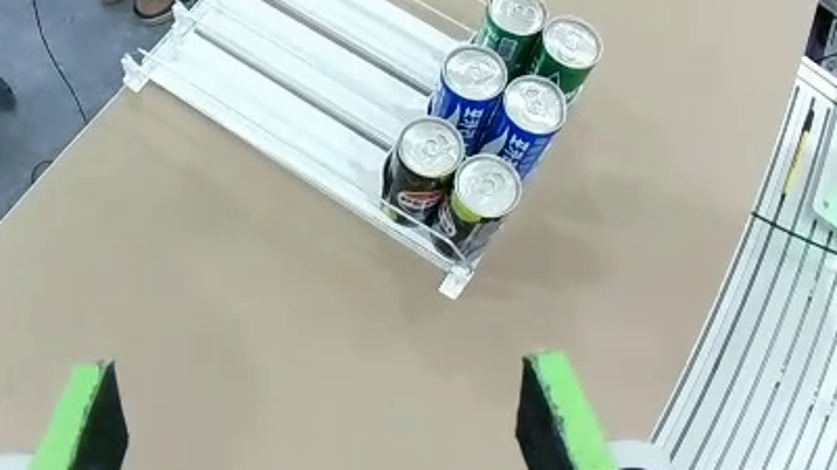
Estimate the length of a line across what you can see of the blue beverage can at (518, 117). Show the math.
Actual size: about 4.7 cm
Edges: (500, 106), (551, 139)
Apparent size = sqrt((551 - 500)^2 + (139 - 106)^2) = 61 px
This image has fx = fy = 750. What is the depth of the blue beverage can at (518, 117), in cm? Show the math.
Depth = focal length * actual size / apparent size = 750 * 4.7 / 61 = 57.8 cm
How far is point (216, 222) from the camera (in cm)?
66.6
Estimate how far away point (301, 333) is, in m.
0.625
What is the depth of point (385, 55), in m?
0.743
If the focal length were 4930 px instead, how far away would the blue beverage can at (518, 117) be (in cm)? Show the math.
Depth = focal length * actual size / apparent size = 4930 * 4.7 / 61 = 379.9 cm
